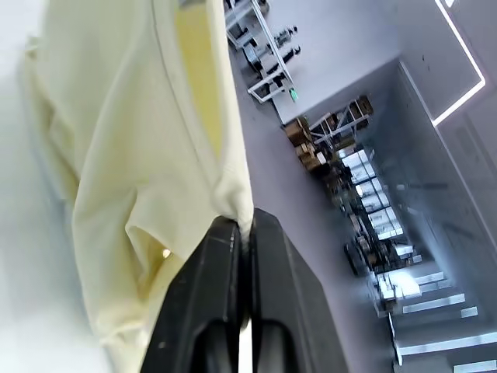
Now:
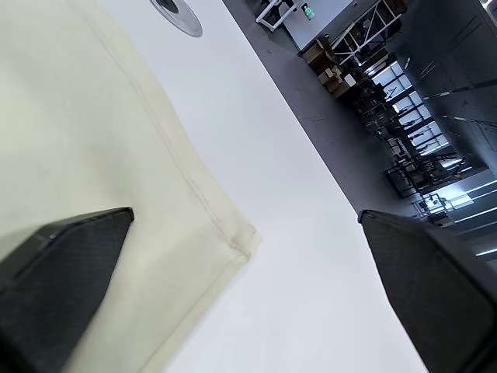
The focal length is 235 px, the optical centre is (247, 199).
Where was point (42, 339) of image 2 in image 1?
on the gripper
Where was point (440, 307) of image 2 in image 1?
on the gripper
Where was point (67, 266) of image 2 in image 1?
on the gripper
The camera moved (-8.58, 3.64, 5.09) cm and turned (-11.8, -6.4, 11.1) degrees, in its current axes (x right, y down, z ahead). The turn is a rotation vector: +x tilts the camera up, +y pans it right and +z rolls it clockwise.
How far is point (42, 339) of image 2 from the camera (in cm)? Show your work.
Match in image 1: it moves with the camera, so can't triangulate
Depth ~ 5.4 cm
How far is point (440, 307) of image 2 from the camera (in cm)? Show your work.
Match in image 1: it moves with the camera, so can't triangulate
Depth ~ 5.6 cm
